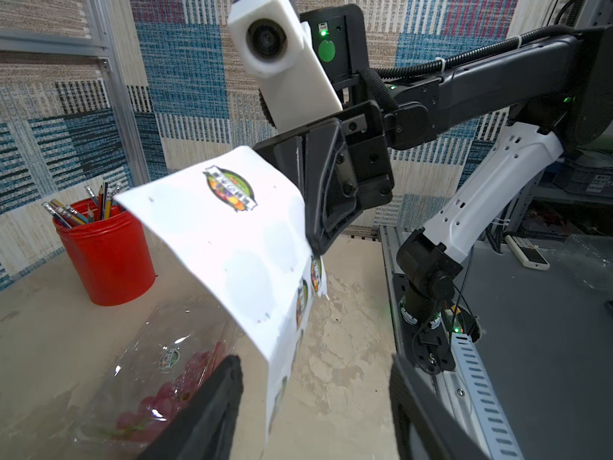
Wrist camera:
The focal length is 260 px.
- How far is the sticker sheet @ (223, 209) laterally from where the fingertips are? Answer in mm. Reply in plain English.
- Estimate: 30 millimeters to the left.
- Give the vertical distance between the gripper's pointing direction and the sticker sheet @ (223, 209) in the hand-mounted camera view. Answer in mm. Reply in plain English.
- Moving 55 millimeters up aligns it.
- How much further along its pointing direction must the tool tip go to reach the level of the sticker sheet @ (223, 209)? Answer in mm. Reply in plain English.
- 12 millimeters.
